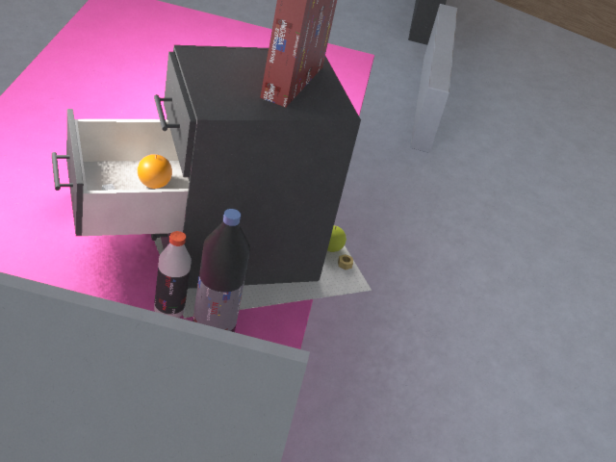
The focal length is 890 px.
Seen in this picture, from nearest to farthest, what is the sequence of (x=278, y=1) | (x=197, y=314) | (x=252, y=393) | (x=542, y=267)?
(x=252, y=393)
(x=278, y=1)
(x=197, y=314)
(x=542, y=267)

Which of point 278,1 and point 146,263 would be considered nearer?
point 278,1

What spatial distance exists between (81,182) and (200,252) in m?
0.301

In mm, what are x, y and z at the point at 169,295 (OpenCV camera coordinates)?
(-276, 130, 1786)

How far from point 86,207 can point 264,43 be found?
1.268 metres

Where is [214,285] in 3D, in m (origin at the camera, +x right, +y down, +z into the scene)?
(-0.177, 0.103, 1.688)

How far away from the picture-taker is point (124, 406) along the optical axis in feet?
3.901

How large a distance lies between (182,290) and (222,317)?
0.110 m

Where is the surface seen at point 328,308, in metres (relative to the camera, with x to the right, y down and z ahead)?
(0.067, 0.252, 2.905)

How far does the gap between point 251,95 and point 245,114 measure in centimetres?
7.0

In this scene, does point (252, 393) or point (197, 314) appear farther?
point (197, 314)

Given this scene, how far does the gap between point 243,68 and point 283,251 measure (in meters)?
0.394

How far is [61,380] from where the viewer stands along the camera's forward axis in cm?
117.9

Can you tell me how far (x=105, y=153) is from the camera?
76.20 inches

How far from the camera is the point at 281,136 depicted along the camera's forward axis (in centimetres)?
170.9

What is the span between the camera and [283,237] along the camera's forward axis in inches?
74.18

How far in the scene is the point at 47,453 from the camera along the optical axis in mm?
1283

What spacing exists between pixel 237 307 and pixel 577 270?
75.72 inches

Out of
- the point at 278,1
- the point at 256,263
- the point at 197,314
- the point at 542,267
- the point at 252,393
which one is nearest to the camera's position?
the point at 252,393

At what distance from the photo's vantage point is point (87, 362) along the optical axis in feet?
3.767

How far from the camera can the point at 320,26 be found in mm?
1738

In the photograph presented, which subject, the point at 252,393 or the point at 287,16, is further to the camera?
the point at 287,16

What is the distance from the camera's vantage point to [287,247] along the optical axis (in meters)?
1.907
